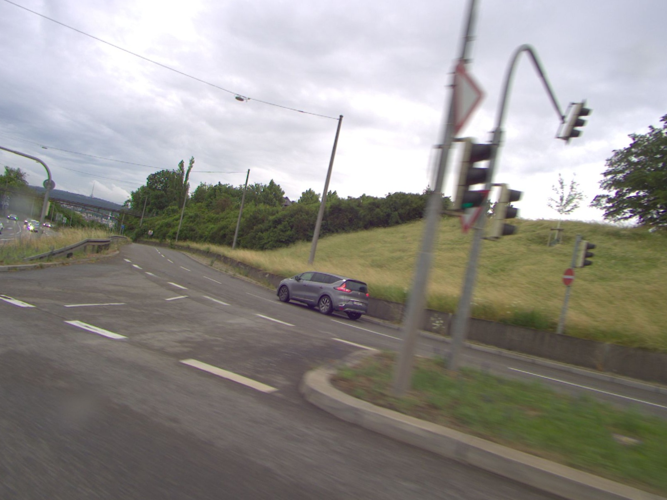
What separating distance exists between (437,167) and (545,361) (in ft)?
34.7

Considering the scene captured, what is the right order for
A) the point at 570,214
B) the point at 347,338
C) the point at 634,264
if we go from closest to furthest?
the point at 347,338, the point at 634,264, the point at 570,214

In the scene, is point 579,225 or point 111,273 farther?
point 579,225

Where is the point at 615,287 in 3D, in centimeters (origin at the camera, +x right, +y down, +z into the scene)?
(1129, 146, 1677)

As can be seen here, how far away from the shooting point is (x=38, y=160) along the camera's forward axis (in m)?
23.9

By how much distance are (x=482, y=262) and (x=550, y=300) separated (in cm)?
664

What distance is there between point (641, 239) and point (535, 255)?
7.16 m

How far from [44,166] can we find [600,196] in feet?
127

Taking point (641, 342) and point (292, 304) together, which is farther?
point (292, 304)

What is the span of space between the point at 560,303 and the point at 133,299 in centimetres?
1458

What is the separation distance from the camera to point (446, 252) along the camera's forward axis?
26950 millimetres

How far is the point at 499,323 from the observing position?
14577 mm

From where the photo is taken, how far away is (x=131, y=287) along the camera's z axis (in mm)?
12788

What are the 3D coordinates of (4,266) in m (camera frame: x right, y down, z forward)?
(-10.60, 0.50, 12.91)

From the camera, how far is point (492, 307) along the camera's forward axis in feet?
50.4

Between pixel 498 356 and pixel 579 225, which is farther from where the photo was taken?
pixel 579 225

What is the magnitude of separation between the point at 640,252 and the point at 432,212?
70.1ft

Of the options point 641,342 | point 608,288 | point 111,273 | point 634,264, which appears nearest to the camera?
point 641,342

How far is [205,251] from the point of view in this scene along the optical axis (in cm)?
5760

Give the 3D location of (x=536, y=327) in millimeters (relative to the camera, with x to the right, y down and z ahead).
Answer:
(6839, 2523, 14014)

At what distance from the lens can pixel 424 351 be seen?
10.2 m

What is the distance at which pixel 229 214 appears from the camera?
76079mm

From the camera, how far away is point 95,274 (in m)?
14.5
